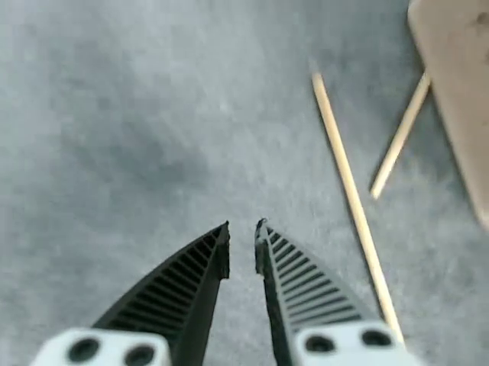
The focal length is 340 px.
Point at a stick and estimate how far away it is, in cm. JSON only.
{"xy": [409, 116], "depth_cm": 18.1}
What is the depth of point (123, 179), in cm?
20.4
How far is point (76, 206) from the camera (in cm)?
20.7
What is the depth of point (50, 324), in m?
0.203
